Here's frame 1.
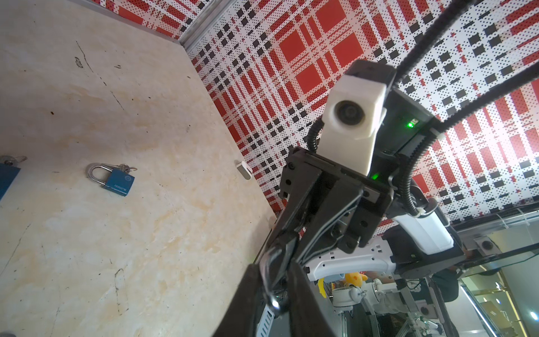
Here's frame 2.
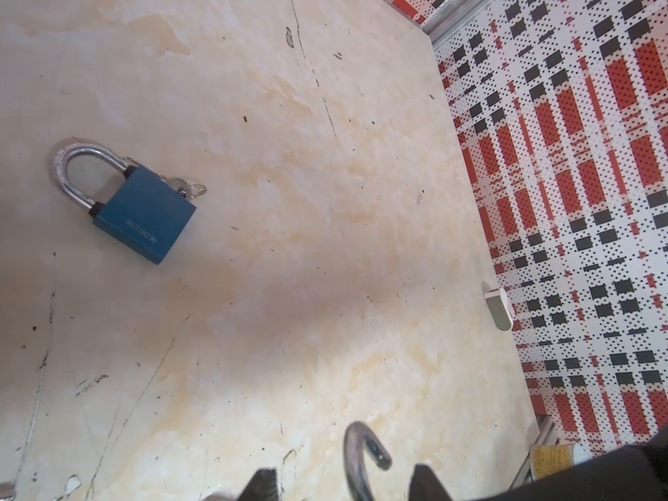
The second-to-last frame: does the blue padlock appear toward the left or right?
left

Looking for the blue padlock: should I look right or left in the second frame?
left

